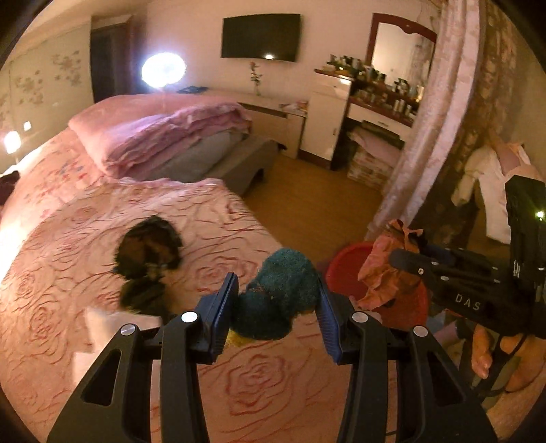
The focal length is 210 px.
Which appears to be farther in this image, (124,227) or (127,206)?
(127,206)

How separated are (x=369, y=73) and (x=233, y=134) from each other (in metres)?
1.218

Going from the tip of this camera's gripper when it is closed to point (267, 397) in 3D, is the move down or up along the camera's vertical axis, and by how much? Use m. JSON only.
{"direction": "down", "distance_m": 0.133}

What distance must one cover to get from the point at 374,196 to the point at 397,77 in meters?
1.055

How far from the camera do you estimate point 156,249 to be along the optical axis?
8.90 inches

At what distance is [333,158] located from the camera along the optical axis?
1.613m

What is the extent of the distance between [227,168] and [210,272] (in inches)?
34.51

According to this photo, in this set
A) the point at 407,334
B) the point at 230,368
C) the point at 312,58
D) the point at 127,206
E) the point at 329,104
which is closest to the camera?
the point at 407,334

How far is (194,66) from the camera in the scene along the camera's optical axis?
200.8 centimetres

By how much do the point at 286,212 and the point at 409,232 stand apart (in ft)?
3.524

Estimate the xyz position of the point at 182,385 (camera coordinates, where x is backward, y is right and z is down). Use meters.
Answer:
(-0.042, -0.025, 0.044)

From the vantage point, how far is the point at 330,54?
132.4cm

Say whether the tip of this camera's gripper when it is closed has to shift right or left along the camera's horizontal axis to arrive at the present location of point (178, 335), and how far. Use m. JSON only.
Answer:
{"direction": "left", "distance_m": 0.033}

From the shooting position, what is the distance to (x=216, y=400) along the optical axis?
14.8cm

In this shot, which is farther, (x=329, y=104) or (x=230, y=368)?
(x=329, y=104)

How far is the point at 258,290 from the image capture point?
105 mm

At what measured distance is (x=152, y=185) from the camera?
15.26 inches

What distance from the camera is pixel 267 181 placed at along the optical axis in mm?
1436

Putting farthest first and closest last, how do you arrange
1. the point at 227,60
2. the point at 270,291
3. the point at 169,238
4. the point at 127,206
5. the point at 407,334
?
the point at 227,60
the point at 127,206
the point at 169,238
the point at 270,291
the point at 407,334

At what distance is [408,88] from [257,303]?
185.0 centimetres

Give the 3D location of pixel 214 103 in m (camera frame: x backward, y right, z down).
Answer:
(-0.917, -0.298, -0.632)

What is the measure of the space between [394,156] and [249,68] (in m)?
1.685

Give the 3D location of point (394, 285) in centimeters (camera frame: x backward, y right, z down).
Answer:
(-16.8, 11.4, 5.4)

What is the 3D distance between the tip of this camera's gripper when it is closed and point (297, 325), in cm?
12.0

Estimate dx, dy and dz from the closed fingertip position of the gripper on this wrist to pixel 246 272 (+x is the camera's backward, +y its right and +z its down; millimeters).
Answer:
(-130, -33, 23)

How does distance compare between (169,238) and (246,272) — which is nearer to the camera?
(169,238)

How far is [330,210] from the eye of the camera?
1.307m
